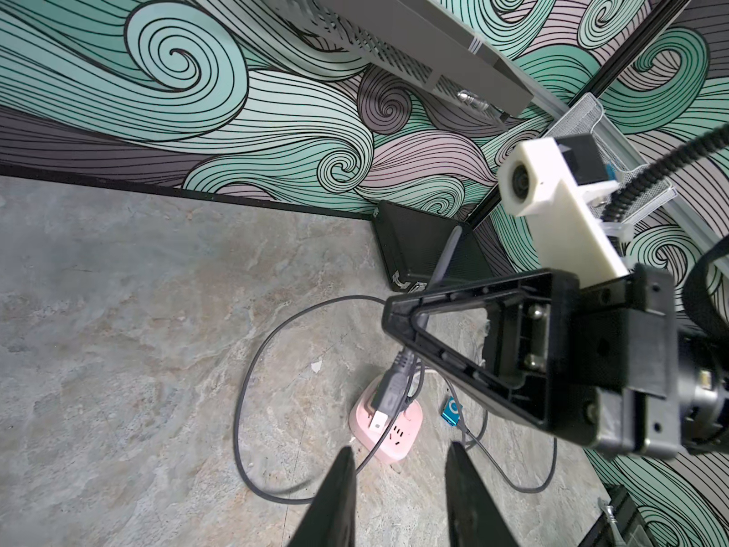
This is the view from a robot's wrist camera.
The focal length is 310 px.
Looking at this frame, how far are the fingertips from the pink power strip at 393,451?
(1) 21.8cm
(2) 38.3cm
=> (2) 38.3cm
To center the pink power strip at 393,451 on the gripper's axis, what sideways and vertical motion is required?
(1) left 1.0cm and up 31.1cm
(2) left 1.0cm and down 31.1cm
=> (2) left 1.0cm and down 31.1cm
